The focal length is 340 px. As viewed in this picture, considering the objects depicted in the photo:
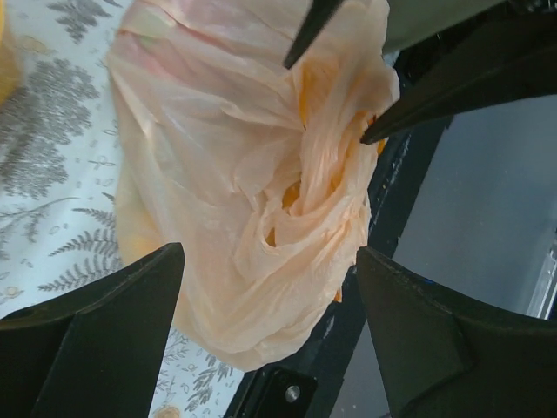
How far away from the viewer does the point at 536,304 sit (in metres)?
0.654

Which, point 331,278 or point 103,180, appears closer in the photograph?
point 331,278

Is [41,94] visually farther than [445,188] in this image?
No

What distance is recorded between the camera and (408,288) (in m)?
0.095

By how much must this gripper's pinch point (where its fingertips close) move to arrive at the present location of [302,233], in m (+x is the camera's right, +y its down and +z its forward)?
(0.018, -0.006, 0.040)

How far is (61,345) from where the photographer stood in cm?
6.5

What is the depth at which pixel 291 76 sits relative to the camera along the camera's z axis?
219mm

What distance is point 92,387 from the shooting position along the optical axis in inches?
3.03

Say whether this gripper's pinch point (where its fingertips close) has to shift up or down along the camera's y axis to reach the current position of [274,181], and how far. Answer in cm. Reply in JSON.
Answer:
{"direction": "up", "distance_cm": 3.8}

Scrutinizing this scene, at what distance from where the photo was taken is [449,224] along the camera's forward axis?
0.519m

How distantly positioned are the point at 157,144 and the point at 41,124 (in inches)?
5.16

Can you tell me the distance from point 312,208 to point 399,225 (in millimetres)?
317

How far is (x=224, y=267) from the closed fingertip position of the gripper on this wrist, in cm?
7.5

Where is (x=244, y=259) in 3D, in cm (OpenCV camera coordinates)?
(-1.6, 2.9, 20.5)

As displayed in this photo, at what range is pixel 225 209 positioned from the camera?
23.1 centimetres

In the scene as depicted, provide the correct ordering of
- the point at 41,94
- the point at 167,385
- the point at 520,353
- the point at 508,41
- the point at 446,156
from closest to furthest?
1. the point at 520,353
2. the point at 508,41
3. the point at 41,94
4. the point at 167,385
5. the point at 446,156

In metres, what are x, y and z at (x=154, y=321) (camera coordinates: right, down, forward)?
(-0.040, 0.037, 0.116)

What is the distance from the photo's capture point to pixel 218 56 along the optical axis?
0.225 meters

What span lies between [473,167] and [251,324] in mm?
496

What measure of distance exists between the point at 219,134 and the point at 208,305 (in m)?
0.111

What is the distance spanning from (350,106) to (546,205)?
0.659 m

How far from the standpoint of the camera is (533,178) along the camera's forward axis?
0.616m

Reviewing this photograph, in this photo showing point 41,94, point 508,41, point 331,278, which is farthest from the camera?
point 41,94

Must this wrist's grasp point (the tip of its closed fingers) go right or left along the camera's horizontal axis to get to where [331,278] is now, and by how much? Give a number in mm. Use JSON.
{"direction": "right", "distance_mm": 33}

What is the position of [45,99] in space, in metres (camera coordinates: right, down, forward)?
(-0.188, -0.093, 0.281)

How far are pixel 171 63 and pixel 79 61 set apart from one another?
117 mm

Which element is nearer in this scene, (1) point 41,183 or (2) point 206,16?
(2) point 206,16
